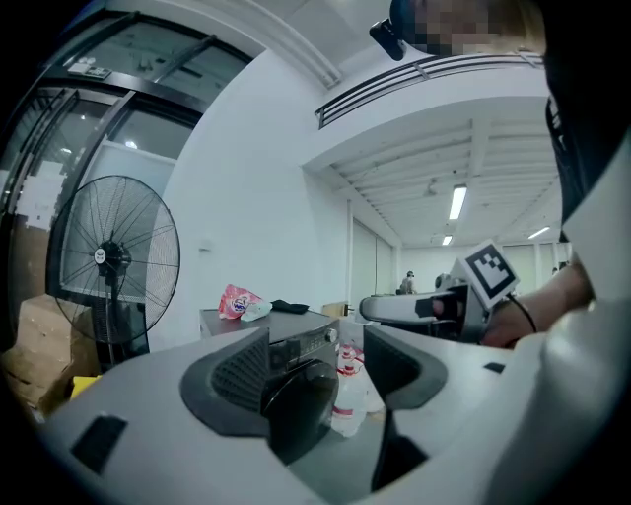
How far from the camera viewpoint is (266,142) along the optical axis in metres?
1.353

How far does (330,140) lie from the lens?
1.444m

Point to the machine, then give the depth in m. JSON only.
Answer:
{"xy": [295, 345], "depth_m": 0.505}

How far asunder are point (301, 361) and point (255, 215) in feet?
3.936

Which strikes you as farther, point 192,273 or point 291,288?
point 291,288

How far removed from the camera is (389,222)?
372.3cm

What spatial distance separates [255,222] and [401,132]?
1.680 metres

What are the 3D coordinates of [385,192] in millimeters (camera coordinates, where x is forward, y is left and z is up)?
(2543, -1279, 1139)

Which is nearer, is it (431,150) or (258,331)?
(258,331)

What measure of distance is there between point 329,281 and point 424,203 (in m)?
2.550

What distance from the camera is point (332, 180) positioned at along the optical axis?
2177mm

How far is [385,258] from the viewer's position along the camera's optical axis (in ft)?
14.181

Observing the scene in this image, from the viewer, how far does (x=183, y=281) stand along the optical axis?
818mm

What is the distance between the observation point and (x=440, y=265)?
12.803 feet

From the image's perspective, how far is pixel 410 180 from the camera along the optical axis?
2077 mm

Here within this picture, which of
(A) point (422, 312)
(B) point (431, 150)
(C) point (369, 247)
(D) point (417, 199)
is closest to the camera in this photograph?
(A) point (422, 312)

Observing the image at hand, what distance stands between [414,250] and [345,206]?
3.405m

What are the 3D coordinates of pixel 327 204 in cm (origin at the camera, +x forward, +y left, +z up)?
(214.2, -16.0, 72.3)
